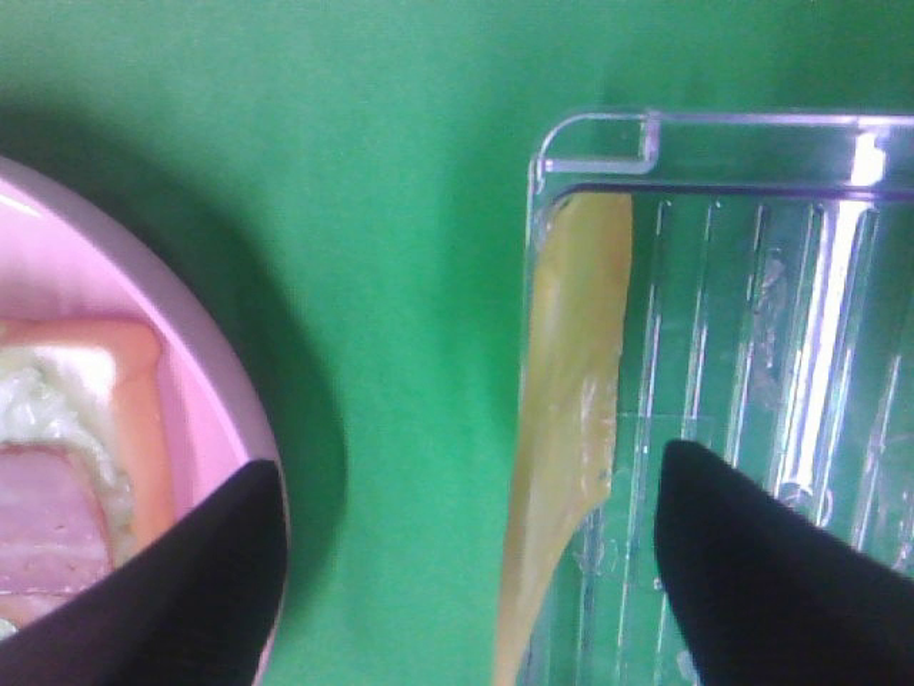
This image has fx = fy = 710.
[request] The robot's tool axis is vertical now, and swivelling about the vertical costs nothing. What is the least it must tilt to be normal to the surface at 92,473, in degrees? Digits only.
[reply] 40
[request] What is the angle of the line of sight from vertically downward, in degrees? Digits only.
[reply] 22
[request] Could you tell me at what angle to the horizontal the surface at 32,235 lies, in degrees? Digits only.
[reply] 2
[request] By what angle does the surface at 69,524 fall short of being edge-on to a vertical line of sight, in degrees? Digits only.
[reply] 79
